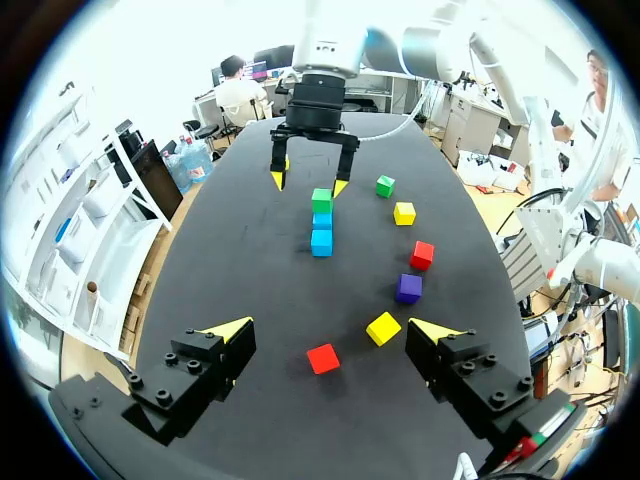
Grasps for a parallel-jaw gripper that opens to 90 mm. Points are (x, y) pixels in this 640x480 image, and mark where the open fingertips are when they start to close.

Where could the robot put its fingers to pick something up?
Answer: [[306, 246], [339, 247]]

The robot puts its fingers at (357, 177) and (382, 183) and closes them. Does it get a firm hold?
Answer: No

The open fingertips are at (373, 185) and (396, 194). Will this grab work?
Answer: Yes

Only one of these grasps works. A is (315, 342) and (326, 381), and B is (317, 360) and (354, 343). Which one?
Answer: A

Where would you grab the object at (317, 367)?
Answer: [[305, 367], [343, 352]]

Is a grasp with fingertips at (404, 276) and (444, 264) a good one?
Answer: No

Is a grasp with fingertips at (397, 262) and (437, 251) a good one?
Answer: Yes

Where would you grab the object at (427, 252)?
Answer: [[404, 253], [434, 263]]

